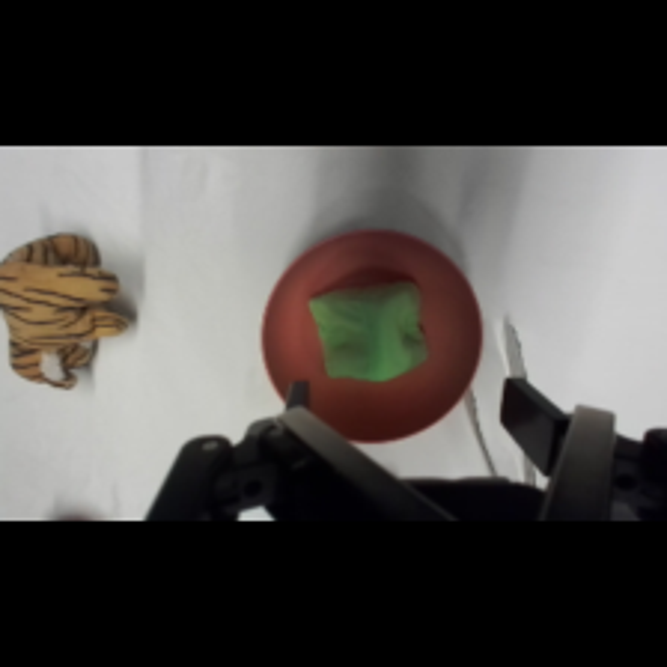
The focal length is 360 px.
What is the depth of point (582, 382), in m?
0.356
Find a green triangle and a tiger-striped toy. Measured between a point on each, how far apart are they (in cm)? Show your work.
Green triangle: pixel (367, 334), depth ≈ 30.6 cm
Tiger-striped toy: pixel (61, 308), depth ≈ 28.2 cm
Difference across the image ≈ 24.3 cm
Depth difference = 30.6 − 28.2 = 2.4 cm
Straight-line distance = √(difference across the image² + depth difference²) = √(24.3² + 2.4²) = 24.4 cm
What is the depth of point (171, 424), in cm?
37.3
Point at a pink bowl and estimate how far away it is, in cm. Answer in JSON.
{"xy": [305, 290], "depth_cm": 32.2}
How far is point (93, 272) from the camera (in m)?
0.280
